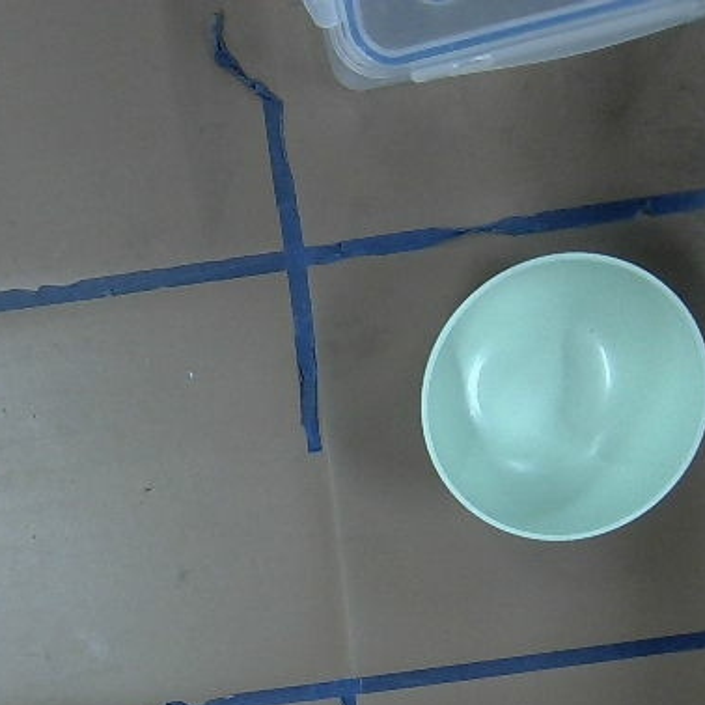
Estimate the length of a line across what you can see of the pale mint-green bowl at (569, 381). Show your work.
Physical size ≈ 13.7 cm
Opposite edges: (566, 254), (566, 539)
Size in pixels = 539 - 254 = 285 px
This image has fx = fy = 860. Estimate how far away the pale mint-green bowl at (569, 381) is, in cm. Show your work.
Depth = focal length × physical size / size in pixels = 860 × 13.7 / 285 = 41.3 cm
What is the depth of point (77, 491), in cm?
46.5
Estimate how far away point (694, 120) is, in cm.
42.9
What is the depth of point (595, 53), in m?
0.42
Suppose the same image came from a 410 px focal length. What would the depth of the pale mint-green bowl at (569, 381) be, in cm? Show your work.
Depth = focal length × physical size / size in pixels = 410 × 13.7 / 285 = 19.7 cm
